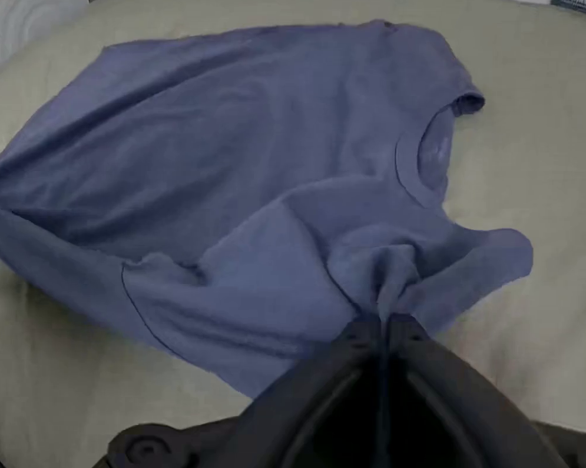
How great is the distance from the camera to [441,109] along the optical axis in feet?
0.83

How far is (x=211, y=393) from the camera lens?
0.18 metres

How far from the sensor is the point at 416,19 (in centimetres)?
46.9

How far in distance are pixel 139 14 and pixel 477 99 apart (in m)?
0.85

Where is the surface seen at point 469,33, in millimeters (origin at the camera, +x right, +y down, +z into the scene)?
(271, -322, 414)

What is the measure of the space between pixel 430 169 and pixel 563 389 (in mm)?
180

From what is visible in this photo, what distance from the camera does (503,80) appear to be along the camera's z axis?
1.023 feet

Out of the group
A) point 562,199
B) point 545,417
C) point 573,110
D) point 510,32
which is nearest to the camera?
point 545,417

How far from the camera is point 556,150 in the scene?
0.23 m

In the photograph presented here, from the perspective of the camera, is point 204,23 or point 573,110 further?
point 204,23

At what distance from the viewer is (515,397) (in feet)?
0.46

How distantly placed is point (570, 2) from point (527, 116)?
2.635ft

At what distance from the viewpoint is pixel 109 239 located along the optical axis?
245 millimetres

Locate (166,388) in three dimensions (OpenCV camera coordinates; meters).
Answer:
(-0.082, 0.096, 0.191)

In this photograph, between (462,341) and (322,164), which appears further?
(322,164)

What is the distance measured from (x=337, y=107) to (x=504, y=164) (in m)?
0.16

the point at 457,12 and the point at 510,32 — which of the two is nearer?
the point at 510,32

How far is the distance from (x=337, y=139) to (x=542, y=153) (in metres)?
0.19

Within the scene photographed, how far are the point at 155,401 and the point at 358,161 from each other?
0.713ft

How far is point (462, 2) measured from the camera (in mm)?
555

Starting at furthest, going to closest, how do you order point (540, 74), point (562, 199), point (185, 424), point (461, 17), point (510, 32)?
point (461, 17) > point (510, 32) > point (540, 74) > point (562, 199) > point (185, 424)

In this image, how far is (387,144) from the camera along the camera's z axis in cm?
24.7

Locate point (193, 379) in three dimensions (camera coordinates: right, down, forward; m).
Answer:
(-0.064, 0.088, 0.192)
